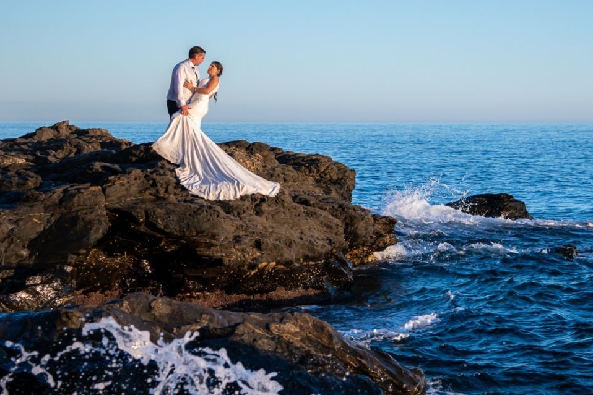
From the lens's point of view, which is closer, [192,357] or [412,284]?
[192,357]

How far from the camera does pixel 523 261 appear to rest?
16.2 m

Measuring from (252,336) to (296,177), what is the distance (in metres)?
10.5

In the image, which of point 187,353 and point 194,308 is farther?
point 194,308

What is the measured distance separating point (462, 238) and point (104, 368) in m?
13.8

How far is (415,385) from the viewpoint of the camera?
26.0 ft

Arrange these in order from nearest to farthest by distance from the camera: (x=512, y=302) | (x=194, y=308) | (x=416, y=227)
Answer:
(x=194, y=308) → (x=512, y=302) → (x=416, y=227)

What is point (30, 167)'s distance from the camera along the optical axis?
625 inches

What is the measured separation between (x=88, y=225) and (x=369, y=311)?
483 centimetres

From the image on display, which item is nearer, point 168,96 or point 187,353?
point 187,353

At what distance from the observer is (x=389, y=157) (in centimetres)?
5177

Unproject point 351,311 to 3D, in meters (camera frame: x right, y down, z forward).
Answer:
(0.94, 1.94, 12.37)

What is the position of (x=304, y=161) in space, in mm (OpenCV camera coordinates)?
(241, -961, 19598)

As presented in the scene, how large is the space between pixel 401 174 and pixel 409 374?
30.6m

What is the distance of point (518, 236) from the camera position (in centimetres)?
1942

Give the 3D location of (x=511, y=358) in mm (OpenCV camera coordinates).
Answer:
(2990, 2252, 9913)

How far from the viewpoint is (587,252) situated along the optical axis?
677 inches

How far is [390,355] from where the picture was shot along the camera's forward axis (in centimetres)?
903

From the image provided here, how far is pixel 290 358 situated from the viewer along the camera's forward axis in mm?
7298

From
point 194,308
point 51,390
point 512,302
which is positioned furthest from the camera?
point 512,302

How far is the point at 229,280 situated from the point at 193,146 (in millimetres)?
2979

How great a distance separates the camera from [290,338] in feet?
25.1

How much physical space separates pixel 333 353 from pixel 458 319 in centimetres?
480
